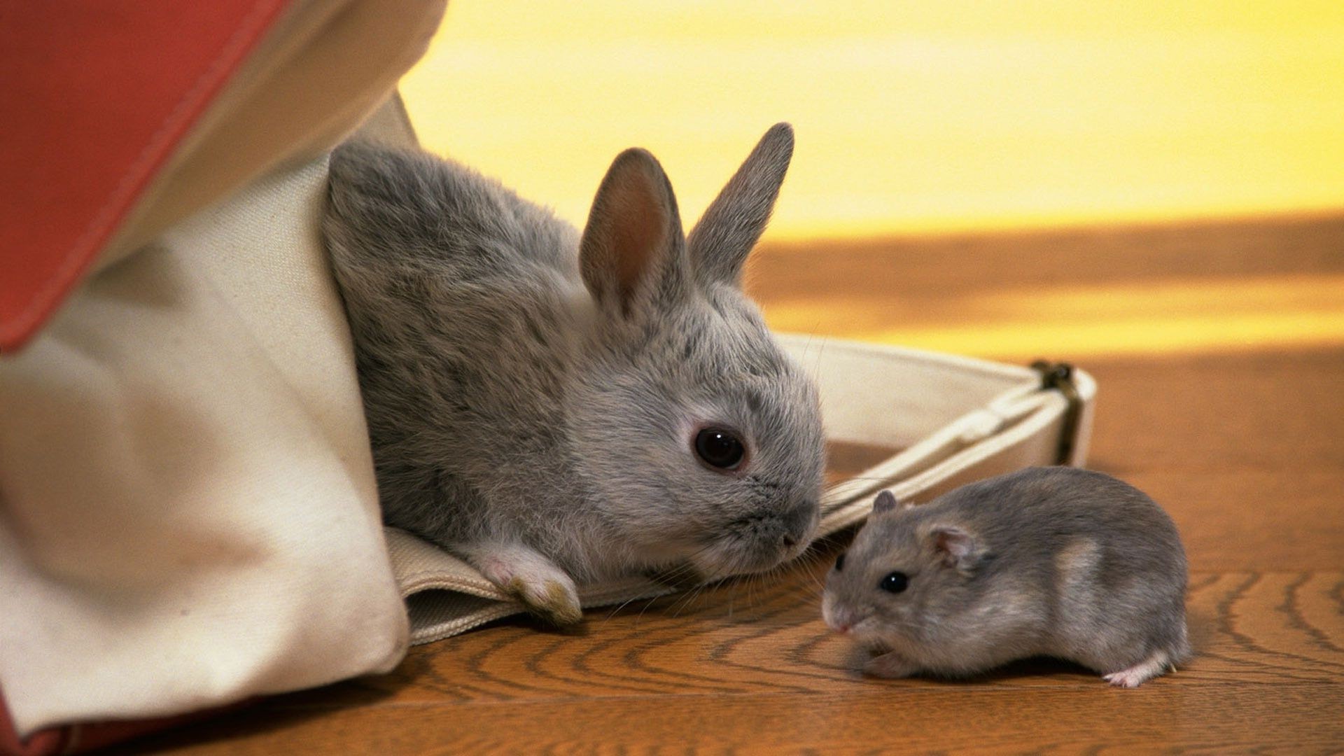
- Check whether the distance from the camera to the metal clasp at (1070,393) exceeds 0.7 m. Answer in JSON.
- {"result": false}
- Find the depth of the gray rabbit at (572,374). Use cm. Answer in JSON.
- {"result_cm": 47.1}
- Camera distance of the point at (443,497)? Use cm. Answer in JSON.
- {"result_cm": 47.7}
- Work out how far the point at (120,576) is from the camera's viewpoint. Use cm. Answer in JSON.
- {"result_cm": 39.7}
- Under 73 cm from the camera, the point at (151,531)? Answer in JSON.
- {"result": true}
